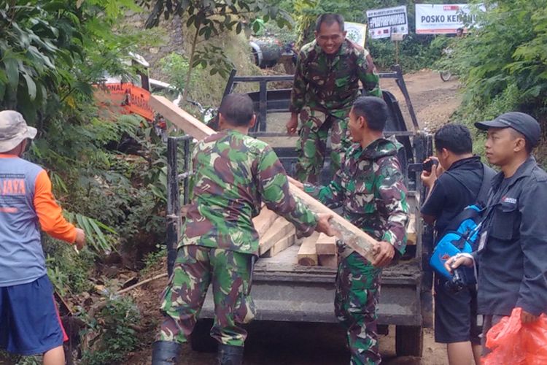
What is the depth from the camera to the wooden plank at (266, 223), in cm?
564.3
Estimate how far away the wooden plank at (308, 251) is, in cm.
502.7
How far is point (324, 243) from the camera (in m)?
4.961
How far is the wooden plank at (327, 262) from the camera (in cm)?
501.2
